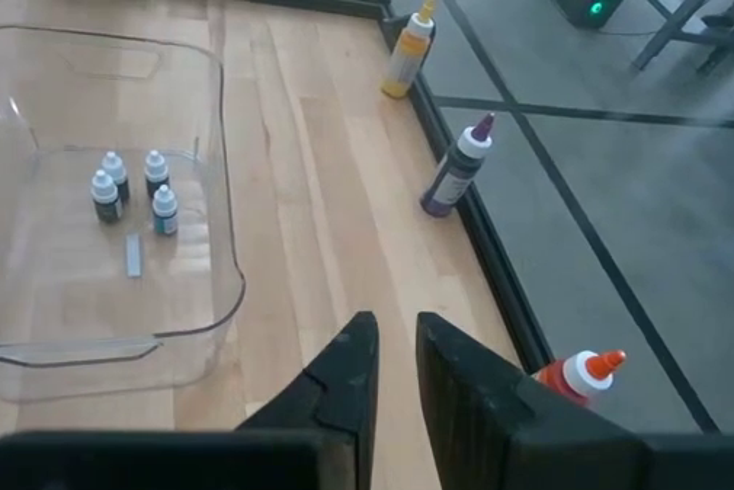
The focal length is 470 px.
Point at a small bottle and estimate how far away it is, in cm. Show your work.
Pixel: (105, 195)
Opposite edges: (99, 170), (111, 221)
Size in pixels = √((111 - 99)² + (221 - 170)²) = 52 px
True size ≈ 4.4 cm
Depth = focal length × true size / size in pixels = 470 × 4.4 / 52 = 39.8 cm
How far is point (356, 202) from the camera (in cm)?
47.2
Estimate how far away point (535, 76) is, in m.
2.46
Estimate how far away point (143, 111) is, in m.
0.47
